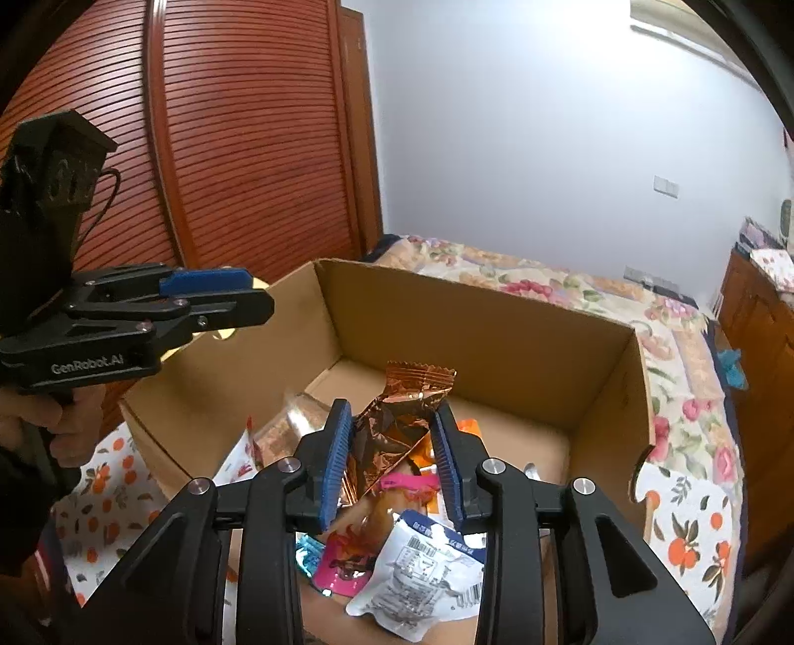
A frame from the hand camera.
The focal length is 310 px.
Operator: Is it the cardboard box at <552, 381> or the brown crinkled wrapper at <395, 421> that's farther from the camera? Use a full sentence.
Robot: Of the cardboard box at <552, 381> and the brown crinkled wrapper at <395, 421>, the more remote from the camera is the cardboard box.
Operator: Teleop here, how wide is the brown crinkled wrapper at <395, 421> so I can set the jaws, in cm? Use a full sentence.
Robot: The width across the brown crinkled wrapper at <395, 421> works out to 2.4 centimeters.
